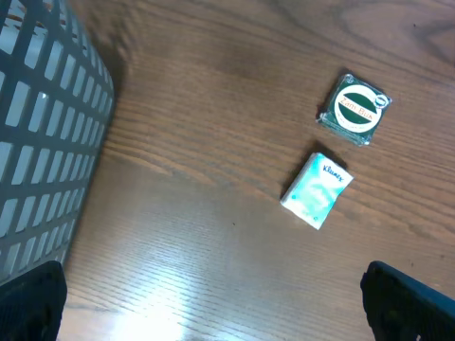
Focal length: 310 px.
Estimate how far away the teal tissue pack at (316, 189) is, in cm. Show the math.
Actual span ≈ 7.4 cm
Endpoints: (299, 216), (335, 162)
Apparent span = √((335 - 299)² + (216 - 162)²) = 65 px
Distance from the camera = focal length · actual span / apparent span = 310 · 7.4 / 65 = 35.3 cm
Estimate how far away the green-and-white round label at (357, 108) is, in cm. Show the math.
Actual span ≈ 5.6 cm
Endpoints: (336, 97), (379, 119)
Apparent span = √((379 - 336)² + (119 - 97)²) = 48 px
Distance from the camera = focal length · actual span / apparent span = 310 · 5.6 / 48 = 36.2 cm
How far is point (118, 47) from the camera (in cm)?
39.2
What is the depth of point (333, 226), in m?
0.38
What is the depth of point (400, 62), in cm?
38.3
